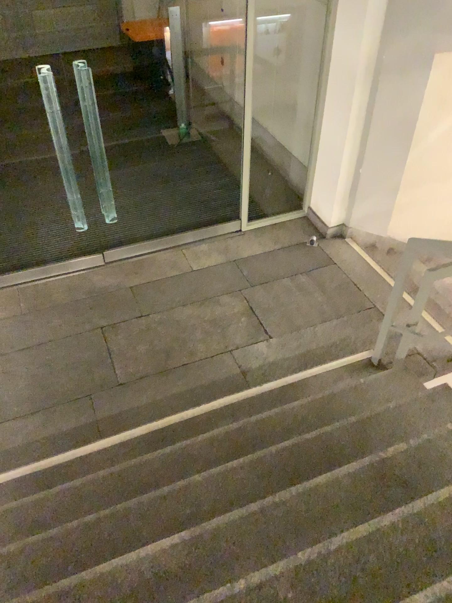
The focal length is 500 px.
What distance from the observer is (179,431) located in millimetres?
2754

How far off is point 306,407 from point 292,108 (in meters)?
3.13

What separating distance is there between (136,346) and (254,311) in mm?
905

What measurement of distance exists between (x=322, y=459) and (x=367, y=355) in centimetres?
111

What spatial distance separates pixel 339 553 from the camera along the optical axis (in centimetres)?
171

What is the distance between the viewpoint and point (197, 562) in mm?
1813

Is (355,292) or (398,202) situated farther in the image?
(398,202)

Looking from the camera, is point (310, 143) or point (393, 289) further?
point (310, 143)

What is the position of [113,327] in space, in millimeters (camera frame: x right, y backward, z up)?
(-811, -3613, -234)

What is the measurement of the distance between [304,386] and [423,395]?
68 centimetres

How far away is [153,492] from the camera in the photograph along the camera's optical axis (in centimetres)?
226

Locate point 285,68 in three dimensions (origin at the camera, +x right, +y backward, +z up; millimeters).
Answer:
(566, -4719, 2144)

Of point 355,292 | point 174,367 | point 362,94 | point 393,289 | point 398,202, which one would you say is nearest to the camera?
point 393,289

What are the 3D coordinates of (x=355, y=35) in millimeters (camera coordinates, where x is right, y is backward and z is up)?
(887, -3393, 1765)

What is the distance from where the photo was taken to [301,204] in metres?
4.80

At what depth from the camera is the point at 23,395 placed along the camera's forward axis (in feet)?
10.4

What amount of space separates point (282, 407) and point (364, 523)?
1.01 m

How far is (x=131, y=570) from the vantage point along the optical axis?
1.82 meters

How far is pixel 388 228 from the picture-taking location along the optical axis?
467 cm

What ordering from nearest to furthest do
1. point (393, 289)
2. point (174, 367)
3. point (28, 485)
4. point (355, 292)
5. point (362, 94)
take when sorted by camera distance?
point (28, 485) < point (393, 289) < point (174, 367) < point (362, 94) < point (355, 292)

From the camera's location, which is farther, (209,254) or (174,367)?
(209,254)

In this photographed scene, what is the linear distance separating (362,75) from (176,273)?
201 centimetres

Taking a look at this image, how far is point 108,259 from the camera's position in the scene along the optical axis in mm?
4164
